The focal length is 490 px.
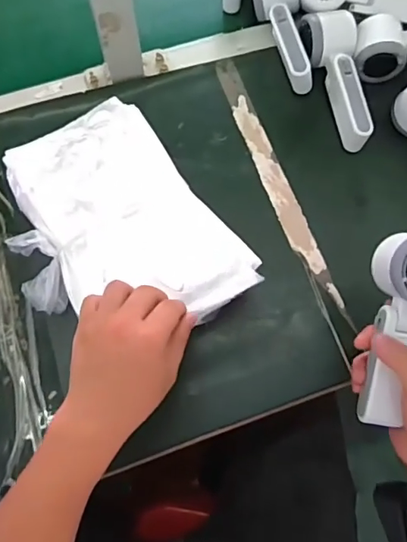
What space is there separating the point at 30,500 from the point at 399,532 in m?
0.316

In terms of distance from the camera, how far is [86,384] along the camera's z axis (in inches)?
14.43

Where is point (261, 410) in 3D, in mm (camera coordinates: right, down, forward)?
(56, 134, 471)

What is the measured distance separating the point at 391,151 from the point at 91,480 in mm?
463

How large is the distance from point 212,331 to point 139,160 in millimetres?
187

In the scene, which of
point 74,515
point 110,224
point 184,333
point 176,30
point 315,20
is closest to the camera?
point 74,515

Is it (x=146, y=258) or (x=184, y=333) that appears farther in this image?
(x=146, y=258)

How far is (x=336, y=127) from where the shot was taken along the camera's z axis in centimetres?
57.0

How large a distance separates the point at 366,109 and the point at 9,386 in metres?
0.471

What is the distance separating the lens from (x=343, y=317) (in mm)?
500

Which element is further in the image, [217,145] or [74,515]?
[217,145]

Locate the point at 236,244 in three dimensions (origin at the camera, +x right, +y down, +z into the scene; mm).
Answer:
(33, -27, 488)

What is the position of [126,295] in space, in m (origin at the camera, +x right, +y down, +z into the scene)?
(-0.063, 0.020, 0.404)

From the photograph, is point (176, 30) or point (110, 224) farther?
point (176, 30)

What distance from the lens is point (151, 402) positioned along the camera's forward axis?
0.381 metres

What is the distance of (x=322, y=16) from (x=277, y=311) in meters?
0.350

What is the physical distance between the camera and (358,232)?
53.0 cm

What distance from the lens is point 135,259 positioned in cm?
45.5

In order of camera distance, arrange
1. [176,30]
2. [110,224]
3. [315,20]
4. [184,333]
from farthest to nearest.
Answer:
[176,30], [315,20], [110,224], [184,333]

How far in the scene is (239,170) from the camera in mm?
551

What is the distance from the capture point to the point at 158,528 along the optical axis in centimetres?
68.3

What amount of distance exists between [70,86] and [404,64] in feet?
1.291

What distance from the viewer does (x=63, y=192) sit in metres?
0.472
